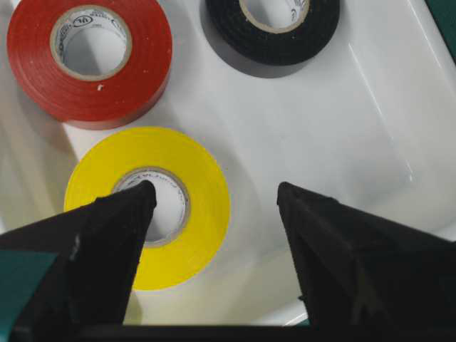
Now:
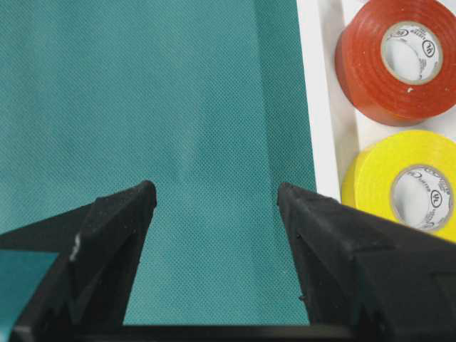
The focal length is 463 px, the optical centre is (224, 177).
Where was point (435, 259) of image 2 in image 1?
on the gripper
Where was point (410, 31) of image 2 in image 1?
[91, 15]
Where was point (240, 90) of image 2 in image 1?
out of view
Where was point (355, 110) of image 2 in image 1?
[62, 123]
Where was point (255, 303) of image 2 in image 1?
out of view
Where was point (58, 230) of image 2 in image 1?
on the gripper
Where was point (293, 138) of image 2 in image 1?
out of view
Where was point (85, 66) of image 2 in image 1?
out of view
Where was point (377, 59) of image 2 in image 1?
[51, 65]
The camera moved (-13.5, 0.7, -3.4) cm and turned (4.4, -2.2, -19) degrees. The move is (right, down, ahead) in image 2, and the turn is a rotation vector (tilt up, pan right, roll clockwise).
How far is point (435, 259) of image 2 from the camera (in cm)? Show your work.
Same point in image 1: it moves with the camera, so can't triangulate
Depth by eye ≈ 8.5 cm
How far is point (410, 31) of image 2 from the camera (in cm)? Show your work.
Same point in image 1: (91, 15)
Lens distortion: small
Without the rotation = (91, 15) rotated by (-4.4, 2.2, 19) degrees = (165, 24)
Disparity in x = 165 - 410 = -245 px
Pixels from centre = 165 - 224 = -59 px
Depth = (focal length * move right - pixels from centre * move ahead) / disparity = (463 * (-13.5) - (-59) * (-3.4)) / (-245) = (-6250.5 - 200.6) / (-245) = -6451.1 / (-245) = 26.3 cm
